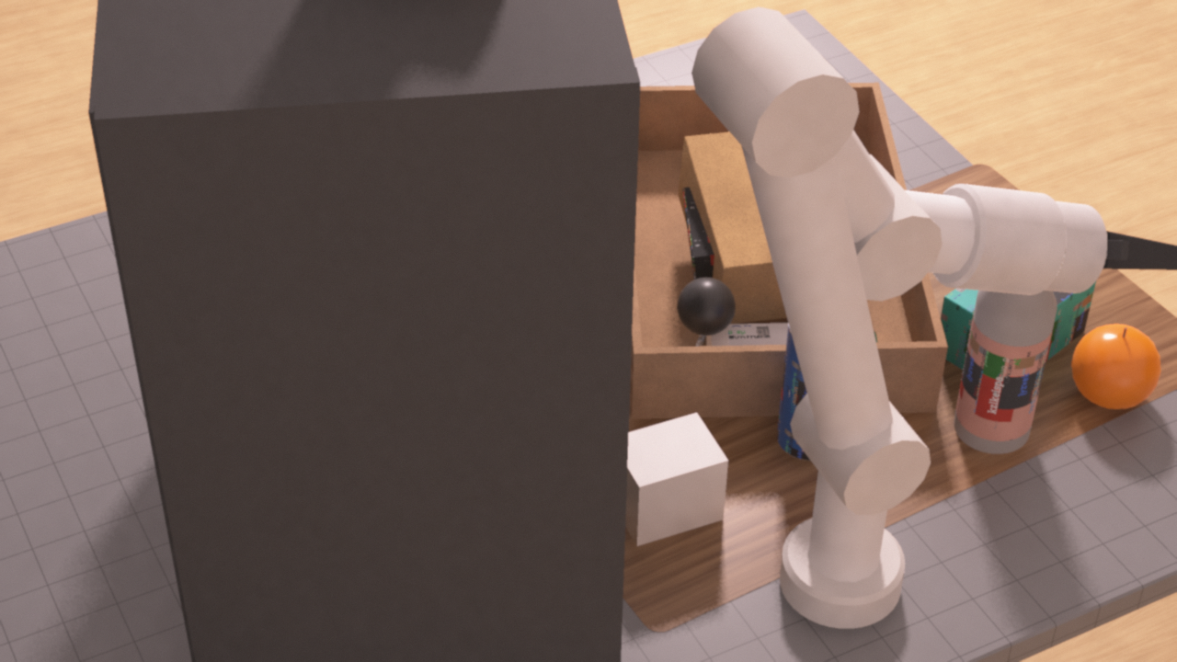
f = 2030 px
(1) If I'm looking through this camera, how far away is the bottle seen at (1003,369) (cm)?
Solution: 163
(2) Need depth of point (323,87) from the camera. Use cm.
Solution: 112
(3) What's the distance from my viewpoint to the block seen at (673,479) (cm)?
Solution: 157
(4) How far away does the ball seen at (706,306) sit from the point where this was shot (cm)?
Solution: 169
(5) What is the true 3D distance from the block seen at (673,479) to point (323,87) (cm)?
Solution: 56
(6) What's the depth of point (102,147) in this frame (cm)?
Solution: 110
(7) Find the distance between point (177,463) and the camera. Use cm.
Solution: 127
